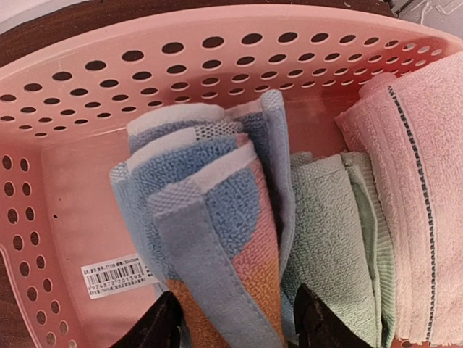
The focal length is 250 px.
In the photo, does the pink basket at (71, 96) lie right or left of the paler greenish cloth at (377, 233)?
left
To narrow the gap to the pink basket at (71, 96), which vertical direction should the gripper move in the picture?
up
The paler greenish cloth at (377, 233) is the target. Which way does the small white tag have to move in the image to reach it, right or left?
right
